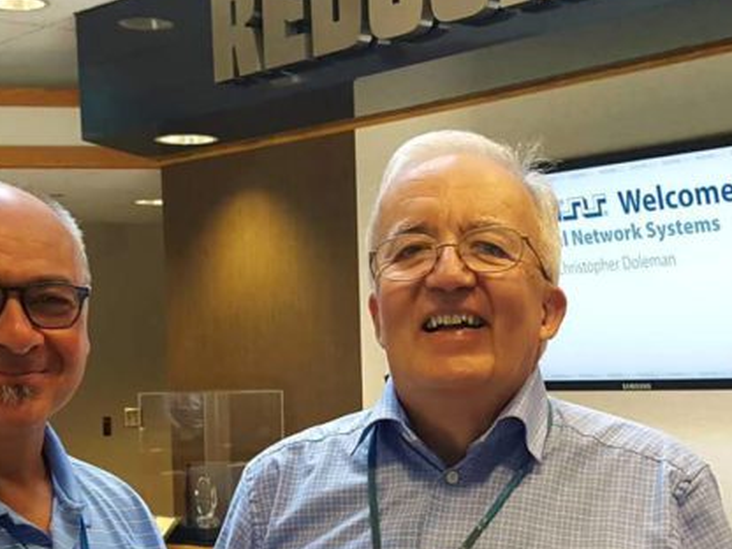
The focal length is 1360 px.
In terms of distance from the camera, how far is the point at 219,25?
5.08 m

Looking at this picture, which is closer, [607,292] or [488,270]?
[488,270]

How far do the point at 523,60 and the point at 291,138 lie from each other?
1703 millimetres

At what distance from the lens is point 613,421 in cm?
163

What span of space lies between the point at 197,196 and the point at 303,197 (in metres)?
0.76

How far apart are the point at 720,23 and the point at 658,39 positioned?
0.23m

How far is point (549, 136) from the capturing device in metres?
4.91

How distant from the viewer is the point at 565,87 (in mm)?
4844

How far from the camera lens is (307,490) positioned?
5.43ft

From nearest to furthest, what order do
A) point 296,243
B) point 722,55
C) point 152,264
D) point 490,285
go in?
point 490,285, point 722,55, point 296,243, point 152,264

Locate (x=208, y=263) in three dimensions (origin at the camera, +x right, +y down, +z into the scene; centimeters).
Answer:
(-74, -5, 642)

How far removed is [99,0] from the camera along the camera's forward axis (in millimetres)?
5540

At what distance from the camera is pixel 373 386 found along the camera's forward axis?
5652mm

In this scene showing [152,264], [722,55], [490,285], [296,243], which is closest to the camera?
[490,285]

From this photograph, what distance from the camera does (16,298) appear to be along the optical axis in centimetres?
169

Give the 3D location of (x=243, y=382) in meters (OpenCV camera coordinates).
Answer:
(-0.56, 0.50, 6.26)

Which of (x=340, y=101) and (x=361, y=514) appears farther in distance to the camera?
(x=340, y=101)

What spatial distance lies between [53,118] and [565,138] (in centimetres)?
309

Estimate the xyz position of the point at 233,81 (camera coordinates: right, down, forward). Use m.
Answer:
(-0.49, -0.71, 5.11)

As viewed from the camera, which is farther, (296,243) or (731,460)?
(296,243)

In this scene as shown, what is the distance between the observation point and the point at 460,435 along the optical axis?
1627mm

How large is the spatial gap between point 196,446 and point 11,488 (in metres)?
4.39

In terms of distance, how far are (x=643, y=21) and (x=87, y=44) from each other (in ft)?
9.01
